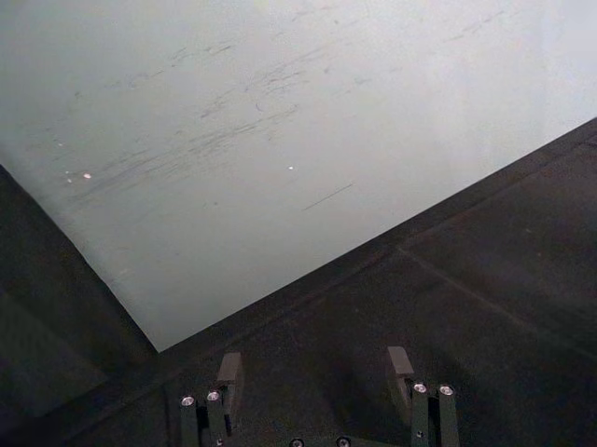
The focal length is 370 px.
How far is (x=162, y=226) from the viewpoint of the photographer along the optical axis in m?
0.67

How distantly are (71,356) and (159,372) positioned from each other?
0.969 ft

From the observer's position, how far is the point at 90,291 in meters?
0.61

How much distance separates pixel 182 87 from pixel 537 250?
0.56m

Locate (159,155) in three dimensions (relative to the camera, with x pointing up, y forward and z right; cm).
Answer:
(10.9, 63.1, -24.3)

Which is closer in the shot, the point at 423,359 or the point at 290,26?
the point at 423,359

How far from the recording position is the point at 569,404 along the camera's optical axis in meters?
0.23

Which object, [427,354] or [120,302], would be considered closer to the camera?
[427,354]

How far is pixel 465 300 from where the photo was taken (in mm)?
323

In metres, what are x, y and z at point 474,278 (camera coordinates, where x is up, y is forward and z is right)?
(-0.057, 0.341, 0.162)

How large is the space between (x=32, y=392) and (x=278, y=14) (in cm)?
70.0

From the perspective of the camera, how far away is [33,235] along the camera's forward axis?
0.55 meters

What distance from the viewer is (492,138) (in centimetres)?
86.5

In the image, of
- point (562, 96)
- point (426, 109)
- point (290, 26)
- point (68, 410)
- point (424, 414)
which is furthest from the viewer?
point (562, 96)

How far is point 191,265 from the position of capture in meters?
0.71

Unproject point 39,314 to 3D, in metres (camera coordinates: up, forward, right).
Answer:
(-0.148, 0.556, -0.398)

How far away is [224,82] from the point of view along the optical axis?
2.069ft

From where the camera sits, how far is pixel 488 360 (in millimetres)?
268

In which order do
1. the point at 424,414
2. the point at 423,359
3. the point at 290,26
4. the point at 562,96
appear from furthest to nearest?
the point at 562,96, the point at 290,26, the point at 423,359, the point at 424,414

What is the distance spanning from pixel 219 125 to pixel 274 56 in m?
0.15

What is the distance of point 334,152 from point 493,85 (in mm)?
411

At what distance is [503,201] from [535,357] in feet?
0.70

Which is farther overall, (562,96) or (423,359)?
(562,96)
